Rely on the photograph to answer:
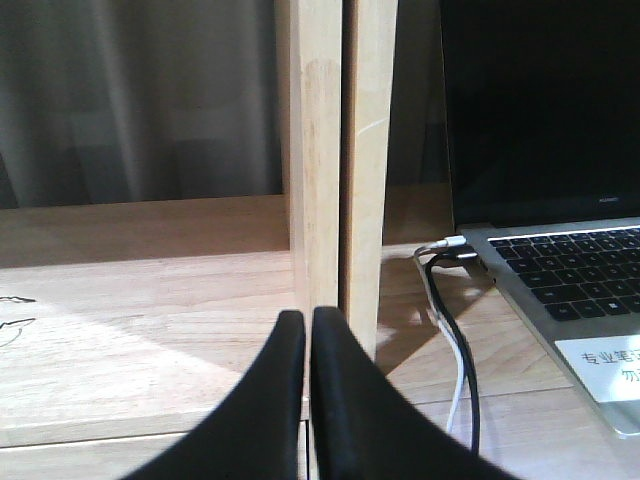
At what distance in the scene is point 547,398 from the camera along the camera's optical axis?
307mm

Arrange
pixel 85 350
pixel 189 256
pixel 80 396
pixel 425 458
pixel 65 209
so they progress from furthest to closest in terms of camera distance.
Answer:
pixel 65 209, pixel 189 256, pixel 85 350, pixel 80 396, pixel 425 458

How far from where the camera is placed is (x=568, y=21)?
44.0 cm

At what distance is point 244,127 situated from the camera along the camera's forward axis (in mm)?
603

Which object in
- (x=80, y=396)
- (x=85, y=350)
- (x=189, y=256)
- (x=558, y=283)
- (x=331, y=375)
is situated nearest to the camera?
(x=331, y=375)

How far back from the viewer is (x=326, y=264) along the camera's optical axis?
25.3 centimetres

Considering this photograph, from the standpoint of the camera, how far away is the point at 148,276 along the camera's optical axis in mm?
411

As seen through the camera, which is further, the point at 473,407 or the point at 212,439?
the point at 473,407

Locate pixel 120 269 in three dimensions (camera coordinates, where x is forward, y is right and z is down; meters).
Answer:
(0.421, -0.160, 0.043)

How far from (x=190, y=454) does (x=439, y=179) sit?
0.617 meters

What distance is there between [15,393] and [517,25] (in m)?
0.477

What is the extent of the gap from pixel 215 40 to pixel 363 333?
0.406 metres

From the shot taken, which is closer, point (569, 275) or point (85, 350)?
point (85, 350)

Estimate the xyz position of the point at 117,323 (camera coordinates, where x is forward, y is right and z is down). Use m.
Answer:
(0.358, -0.138, 0.076)

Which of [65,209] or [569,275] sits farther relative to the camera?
[65,209]

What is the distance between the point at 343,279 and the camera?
0.272m

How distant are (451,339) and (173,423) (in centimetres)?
17.9

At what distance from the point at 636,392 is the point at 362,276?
0.580 feet

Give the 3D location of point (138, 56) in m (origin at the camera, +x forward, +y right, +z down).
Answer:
(0.556, -0.190, -0.182)

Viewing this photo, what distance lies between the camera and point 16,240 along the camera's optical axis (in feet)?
1.549

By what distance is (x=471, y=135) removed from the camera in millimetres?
453

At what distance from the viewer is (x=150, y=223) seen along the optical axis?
19.56 inches

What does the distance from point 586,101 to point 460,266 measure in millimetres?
198
